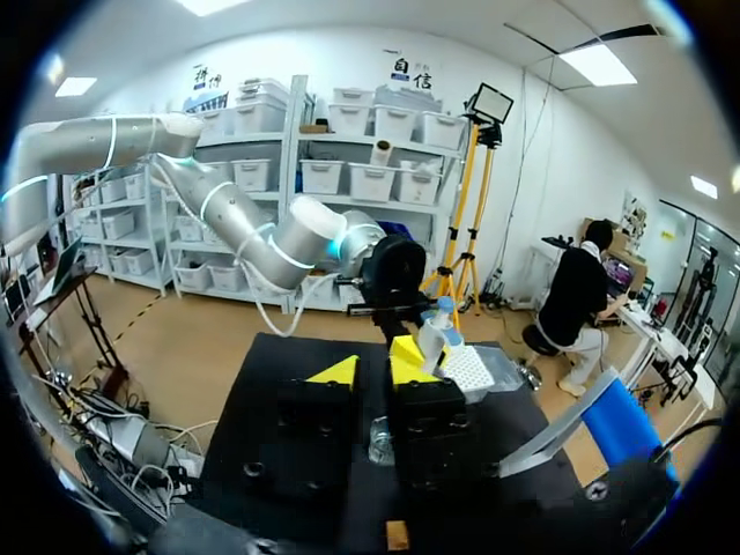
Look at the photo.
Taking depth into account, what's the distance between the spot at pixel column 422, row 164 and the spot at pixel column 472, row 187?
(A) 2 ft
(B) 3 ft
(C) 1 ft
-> B
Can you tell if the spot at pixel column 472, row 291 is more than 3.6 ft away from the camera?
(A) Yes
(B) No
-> A
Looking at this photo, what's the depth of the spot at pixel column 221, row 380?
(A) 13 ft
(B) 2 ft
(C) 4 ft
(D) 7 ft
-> C
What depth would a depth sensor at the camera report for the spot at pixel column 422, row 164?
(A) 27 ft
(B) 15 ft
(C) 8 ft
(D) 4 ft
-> D
